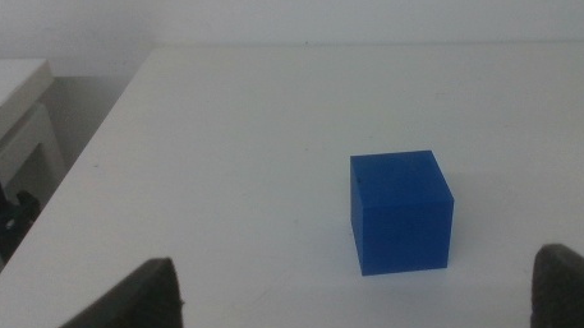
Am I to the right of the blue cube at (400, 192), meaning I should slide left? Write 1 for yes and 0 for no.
0
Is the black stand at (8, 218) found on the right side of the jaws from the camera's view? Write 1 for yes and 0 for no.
0
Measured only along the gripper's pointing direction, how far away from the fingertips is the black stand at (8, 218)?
12.4 in
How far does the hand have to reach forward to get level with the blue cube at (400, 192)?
7.3 in
